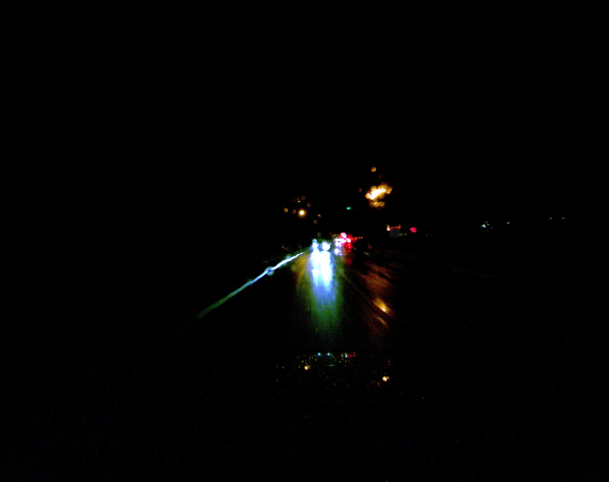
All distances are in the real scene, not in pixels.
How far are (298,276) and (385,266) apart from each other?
8.87 metres

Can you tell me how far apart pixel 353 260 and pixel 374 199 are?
6769 mm

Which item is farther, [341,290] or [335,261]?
[335,261]

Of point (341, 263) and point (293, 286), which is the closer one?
point (293, 286)

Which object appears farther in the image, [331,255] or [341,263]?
[331,255]

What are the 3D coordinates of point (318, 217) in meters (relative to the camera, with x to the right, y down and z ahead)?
(3.43, -6.70, 54.86)

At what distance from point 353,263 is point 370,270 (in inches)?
192

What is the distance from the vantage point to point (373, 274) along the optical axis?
13.1 m

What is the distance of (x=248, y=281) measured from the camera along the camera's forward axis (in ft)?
28.4

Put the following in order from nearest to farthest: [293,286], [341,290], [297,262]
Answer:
[293,286] < [341,290] < [297,262]

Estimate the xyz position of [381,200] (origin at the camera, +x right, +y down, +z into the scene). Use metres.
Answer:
(7.79, -4.41, 22.03)

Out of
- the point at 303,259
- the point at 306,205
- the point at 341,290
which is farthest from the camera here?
the point at 306,205

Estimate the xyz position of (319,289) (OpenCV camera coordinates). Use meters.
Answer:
(0.62, 1.99, 9.30)

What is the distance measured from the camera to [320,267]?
18447 millimetres

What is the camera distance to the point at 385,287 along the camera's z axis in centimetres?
895

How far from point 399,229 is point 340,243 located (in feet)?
66.3

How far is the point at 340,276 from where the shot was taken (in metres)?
12.7

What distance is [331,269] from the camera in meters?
16.4

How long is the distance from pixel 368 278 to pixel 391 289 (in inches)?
115

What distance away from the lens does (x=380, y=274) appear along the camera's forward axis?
1268cm

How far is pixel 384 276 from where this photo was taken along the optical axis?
12.0 m

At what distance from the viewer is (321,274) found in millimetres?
14114

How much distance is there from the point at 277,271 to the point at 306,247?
2705 cm
